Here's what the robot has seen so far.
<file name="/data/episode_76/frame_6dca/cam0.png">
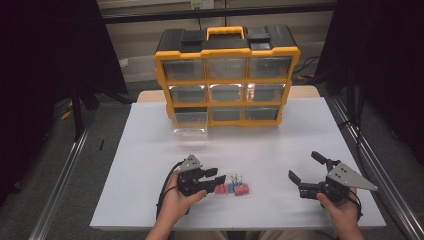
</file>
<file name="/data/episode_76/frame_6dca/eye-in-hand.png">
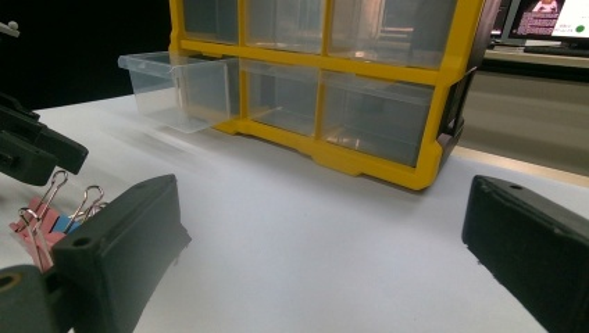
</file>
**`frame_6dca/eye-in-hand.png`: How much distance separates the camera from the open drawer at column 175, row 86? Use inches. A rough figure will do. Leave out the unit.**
13

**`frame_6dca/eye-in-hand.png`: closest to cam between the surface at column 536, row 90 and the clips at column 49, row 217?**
clips at column 49, row 217

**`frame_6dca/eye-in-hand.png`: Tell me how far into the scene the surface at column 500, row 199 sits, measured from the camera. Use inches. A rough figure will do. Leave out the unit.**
3

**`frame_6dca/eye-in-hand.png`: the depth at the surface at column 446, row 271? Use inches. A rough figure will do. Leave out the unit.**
8

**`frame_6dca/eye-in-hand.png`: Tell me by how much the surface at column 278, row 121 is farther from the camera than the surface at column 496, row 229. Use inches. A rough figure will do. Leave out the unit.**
12

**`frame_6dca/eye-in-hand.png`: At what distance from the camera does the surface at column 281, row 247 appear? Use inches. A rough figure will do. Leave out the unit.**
9

